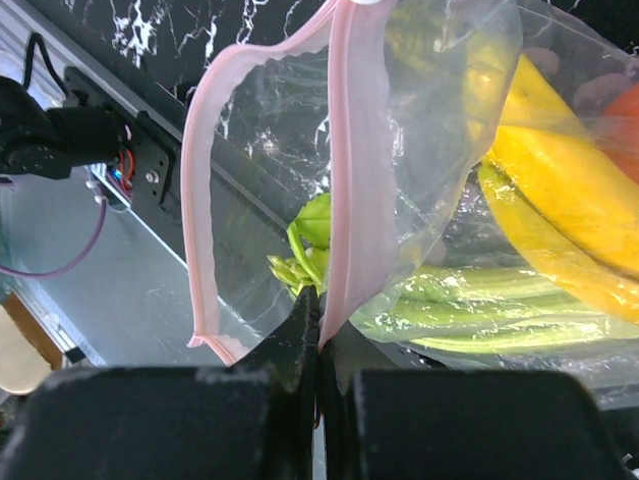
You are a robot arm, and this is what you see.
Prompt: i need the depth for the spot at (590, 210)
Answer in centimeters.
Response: Its depth is about 19.3 cm.

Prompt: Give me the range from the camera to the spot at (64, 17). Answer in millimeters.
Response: Roughly 465 mm.

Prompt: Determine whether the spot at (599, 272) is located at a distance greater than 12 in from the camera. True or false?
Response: False

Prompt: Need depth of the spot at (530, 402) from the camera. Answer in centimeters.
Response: The spot at (530, 402) sits about 3.2 cm away.

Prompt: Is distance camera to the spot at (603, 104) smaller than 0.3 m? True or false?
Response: True

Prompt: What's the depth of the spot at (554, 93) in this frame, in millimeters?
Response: 203 mm.

